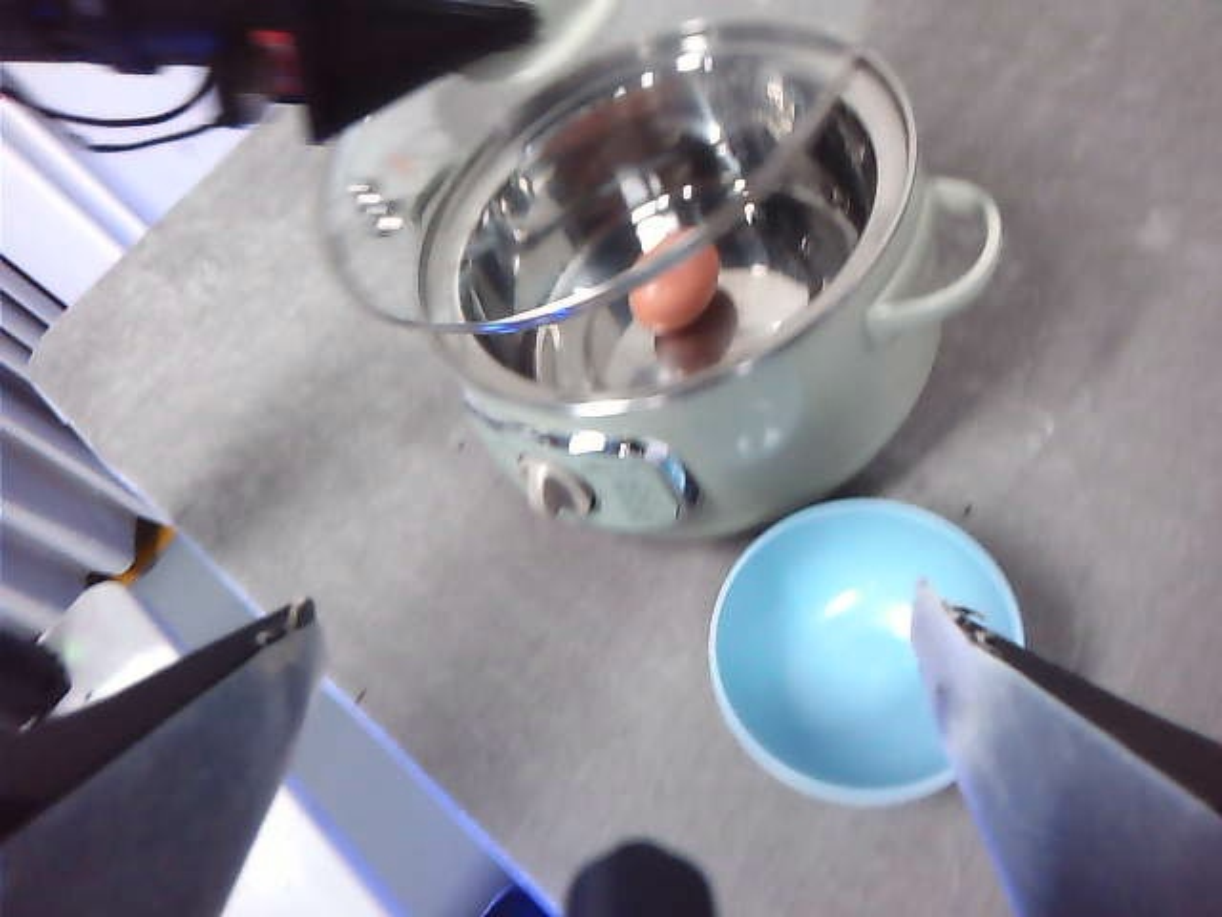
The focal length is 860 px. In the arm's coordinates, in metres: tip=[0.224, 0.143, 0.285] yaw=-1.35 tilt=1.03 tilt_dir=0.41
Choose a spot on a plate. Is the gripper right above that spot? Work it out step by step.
Plate: pixel (854, 646)
Where the gripper would land: (816, 913)
Gap right in the picture ≈ 0.031 m
Gap up in the picture ≈ 0.103 m
Picture right, in the arm's axes = (cos(yaw), sin(yaw)) = (cos(-1.35), sin(-1.35)) = (0.219, -0.976)
Picture up, in the arm's axes = (-sin(yaw), cos(yaw)) = (0.976, 0.219)
Move = gap right × picture right + gap up × picture up = 0.031 × (0.219, -0.976) + 0.103 × (0.976, 0.219) = (0.107, -0.008) m
Target = tip + move = (0.224, 0.143) + (0.107, -0.008) = (0.331, 0.135) m
Distance to move = √(0.107² + (-0.008)²) = 0.107 m
Lined up (within 0.02 m)? 0.107 ≥ 0.02, so no
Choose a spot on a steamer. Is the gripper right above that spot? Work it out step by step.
Steamer: pixel (764, 432)
Where the gripper would land: (816, 913)
Gap right in the picture ≈ 0.011 m, after correcting for the viewing angle (in raw pixels, the point is left of the landing spot)
Gap up in the picture ≈ 0.156 m
Picture right, in the arm's axes = (cos(yaw), sin(yaw)) = (cos(-1.35), sin(-1.35)) = (0.219, -0.976)
Picture up, in the arm's axes = (-sin(yaw), cos(yaw)) = (0.976, 0.219)
Move = gap right × picture right + gap up × picture up = 0.011 × (0.219, -0.976) + 0.156 × (0.976, 0.219) = (0.155, 0.023) m
Target = tip + move = (0.224, 0.143) + (0.155, 0.023) = (0.379, 0.166) m
Distance to move = √(0.155² + 0.023²) = 0.157 m
Lined up (within 0.02 m)? 0.157 ≥ 0.02, so no
